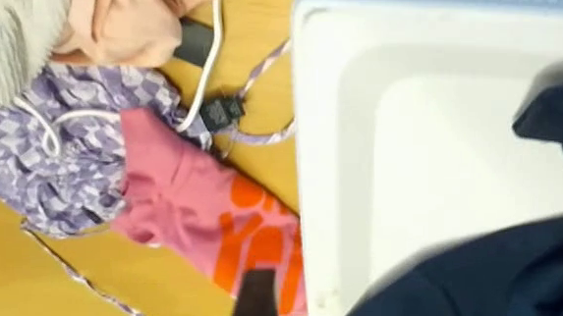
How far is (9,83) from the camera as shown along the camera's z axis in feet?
1.741

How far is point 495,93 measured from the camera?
1.125 feet

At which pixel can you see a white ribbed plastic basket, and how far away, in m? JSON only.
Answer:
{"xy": [467, 149], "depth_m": 0.372}

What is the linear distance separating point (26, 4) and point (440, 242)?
1.033ft

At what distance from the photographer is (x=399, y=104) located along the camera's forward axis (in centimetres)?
36.3

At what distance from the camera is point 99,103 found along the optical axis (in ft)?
2.025

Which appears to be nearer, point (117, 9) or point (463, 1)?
point (463, 1)

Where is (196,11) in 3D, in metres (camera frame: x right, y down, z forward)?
(-0.060, -0.105, 0.539)

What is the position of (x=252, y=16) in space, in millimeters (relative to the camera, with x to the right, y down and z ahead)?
(-20, -101, 532)

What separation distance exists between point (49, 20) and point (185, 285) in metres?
0.345

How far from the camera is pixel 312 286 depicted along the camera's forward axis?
1.562 ft

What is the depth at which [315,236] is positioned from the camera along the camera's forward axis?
44.3cm

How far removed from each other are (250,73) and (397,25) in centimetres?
24.5

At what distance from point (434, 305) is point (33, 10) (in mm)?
329

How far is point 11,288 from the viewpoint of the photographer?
85.4 cm

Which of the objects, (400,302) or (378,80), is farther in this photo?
(400,302)

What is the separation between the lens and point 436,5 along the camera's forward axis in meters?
0.319

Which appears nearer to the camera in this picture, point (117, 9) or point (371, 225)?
point (371, 225)
